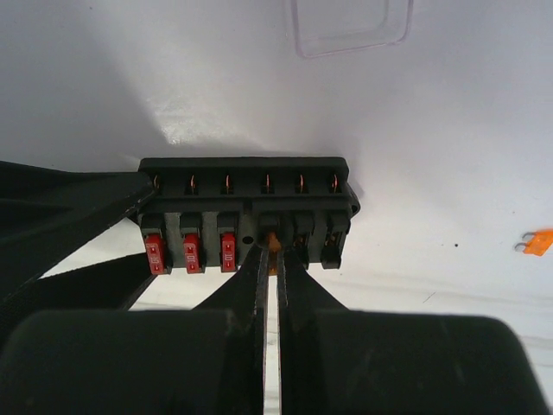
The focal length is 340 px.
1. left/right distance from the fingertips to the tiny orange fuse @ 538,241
right 16.3 cm
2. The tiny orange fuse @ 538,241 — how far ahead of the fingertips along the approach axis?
3.4 cm
